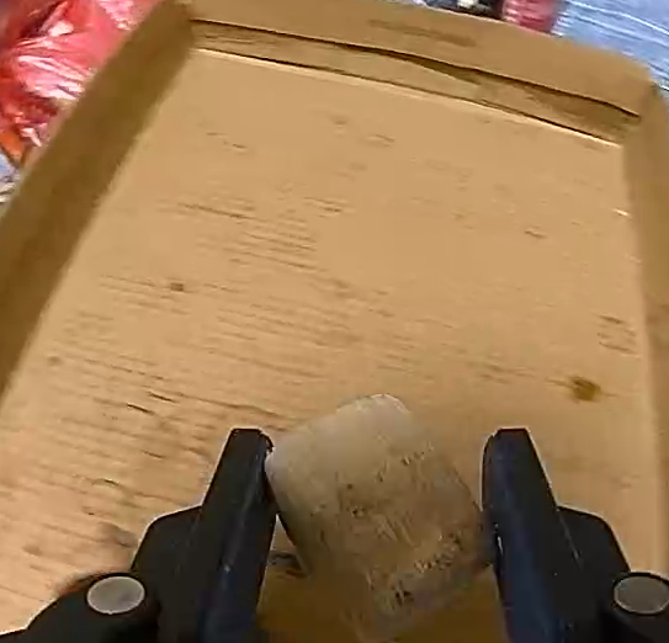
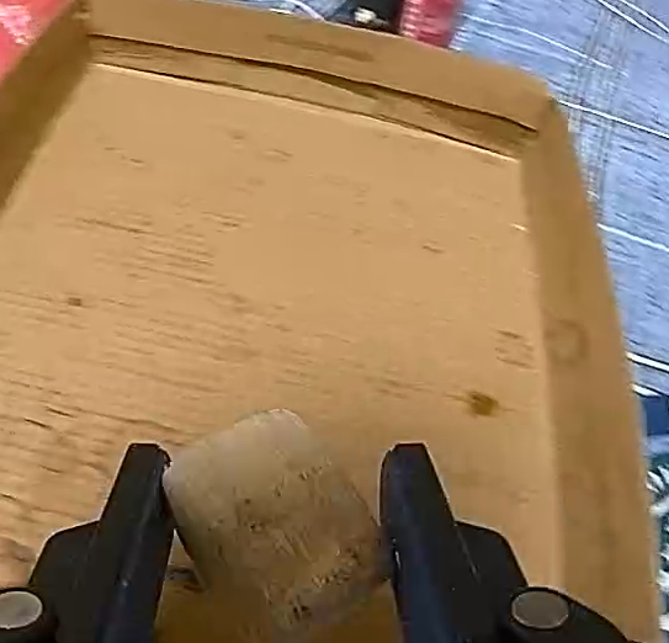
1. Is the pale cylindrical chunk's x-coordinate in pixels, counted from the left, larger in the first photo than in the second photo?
Yes
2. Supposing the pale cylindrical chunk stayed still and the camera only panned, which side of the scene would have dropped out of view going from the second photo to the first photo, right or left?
Right
